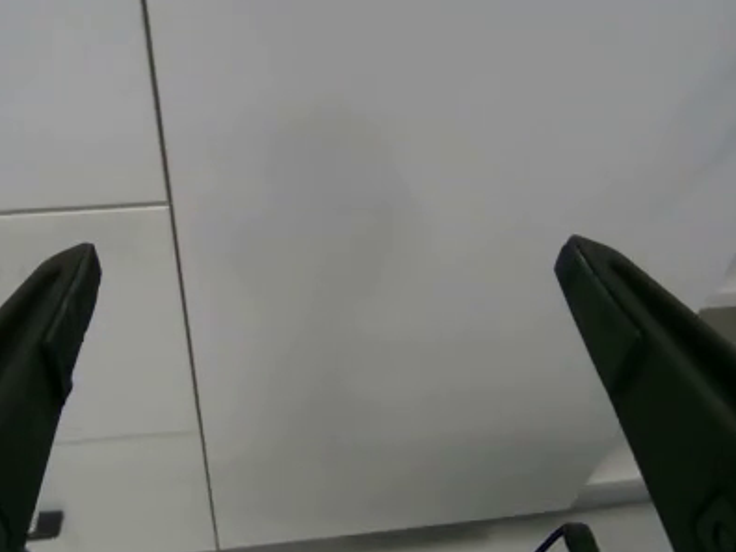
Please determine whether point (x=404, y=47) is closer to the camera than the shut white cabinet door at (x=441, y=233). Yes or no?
yes

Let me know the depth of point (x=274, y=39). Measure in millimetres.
about 297 mm

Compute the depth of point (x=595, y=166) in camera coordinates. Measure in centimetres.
about 39.5 cm

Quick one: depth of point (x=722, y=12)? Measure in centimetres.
about 34.8 cm

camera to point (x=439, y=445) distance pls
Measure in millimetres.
about 558 mm

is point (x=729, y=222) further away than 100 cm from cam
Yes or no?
no

